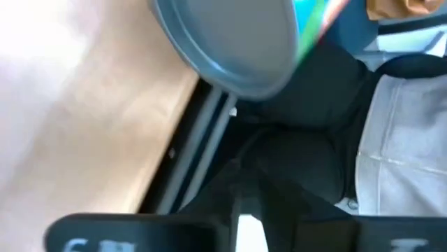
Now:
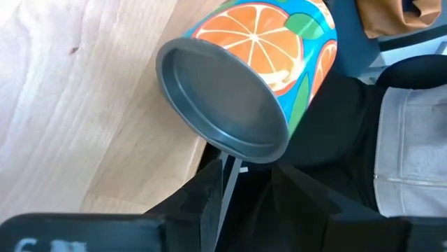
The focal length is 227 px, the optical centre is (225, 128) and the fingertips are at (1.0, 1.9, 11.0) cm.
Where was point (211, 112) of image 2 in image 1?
[205, 40]
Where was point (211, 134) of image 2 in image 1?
[203, 65]
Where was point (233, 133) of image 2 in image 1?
[226, 66]
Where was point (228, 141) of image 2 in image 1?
[220, 75]
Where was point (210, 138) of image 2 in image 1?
[201, 69]
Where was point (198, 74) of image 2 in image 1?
out of view
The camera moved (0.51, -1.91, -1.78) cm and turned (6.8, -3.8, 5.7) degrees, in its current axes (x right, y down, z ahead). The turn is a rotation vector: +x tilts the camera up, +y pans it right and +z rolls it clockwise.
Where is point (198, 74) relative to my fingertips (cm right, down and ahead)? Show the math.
Match in image 1: out of view, so can't triangulate
Estimated depth: about 9.7 cm
Right of the camera = (x - centre x) * depth / focal length = (198 - 225) * 9.7 / 227 = -1.2 cm
Down from the camera = (y - centre y) * depth / focal length = (74 - 128) * 9.7 / 227 = -2.3 cm
Offset = (right, down, depth) - fingertips = (-1.2, -2.3, 9.7) - (1.0, 1.9, 11.0) = (-2.2, -4.2, -1.3) cm
If I closed now, would that point be between the fingertips? no
